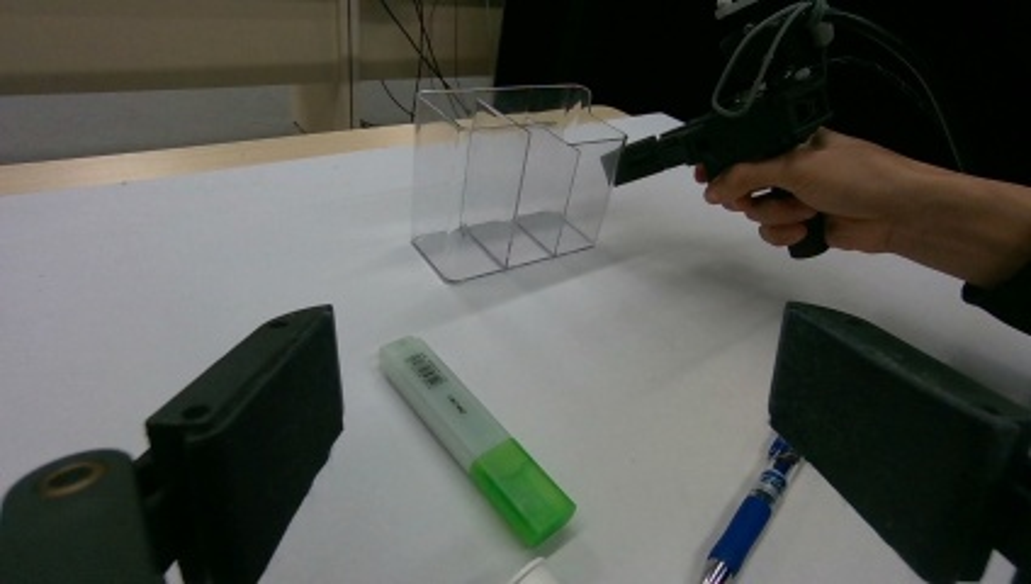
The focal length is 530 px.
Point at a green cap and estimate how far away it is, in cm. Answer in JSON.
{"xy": [514, 480], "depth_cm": 21.1}
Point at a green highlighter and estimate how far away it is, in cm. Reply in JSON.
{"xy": [536, 507], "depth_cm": 20.3}
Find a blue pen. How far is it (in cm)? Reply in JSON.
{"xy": [728, 553], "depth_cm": 20.4}
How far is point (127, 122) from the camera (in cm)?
197.4
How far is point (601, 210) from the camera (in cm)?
37.5
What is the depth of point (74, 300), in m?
0.273
